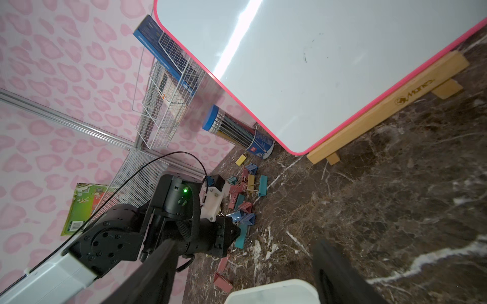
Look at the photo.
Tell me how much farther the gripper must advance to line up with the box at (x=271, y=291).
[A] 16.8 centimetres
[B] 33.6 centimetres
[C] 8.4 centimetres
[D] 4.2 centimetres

[C] 8.4 centimetres

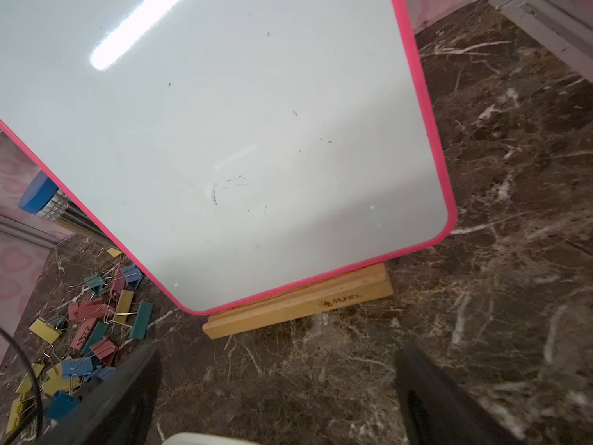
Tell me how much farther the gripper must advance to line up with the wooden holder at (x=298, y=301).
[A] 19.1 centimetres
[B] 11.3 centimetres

[B] 11.3 centimetres

